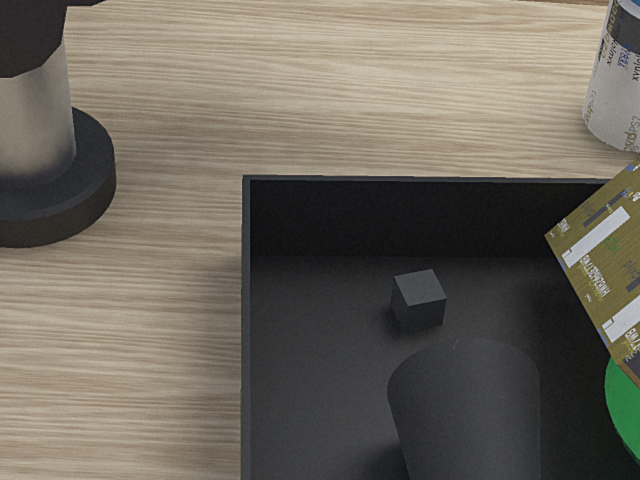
please estimate depth for the spot at pixel (404,267)
Measure in mm. Tell me briefly. Around 915 mm.
how far the spot at pixel (606,84) from the block at (418,300)
Measure in mm. Tell me briefly. 253 mm or so.
Estimate how far from the lens the spot at pixel (110,252) is. Measure in mm. Tell me briefly. 915 mm.
Estimate how far from the lens the block at (418,300) is. Measure in mm. Tell me briefly. I'd estimate 857 mm.
Which is farther away in this picture, the spot at pixel (598,274) or the spot at pixel (606,84)? Tell me briefly. The spot at pixel (606,84) lies farther out.
I'd like the distance from the camera to the spot at pixel (515,145). Measure in mm. Tell me briefly. Looks like 1017 mm.
Looking at this photo, what's the depth of the spot at pixel (208,82)? Measure in mm. Tell me briefly. About 1052 mm.
Give me the depth of the spot at pixel (328,149). Measure in mm. Tell me briefly. Its depth is about 1003 mm.
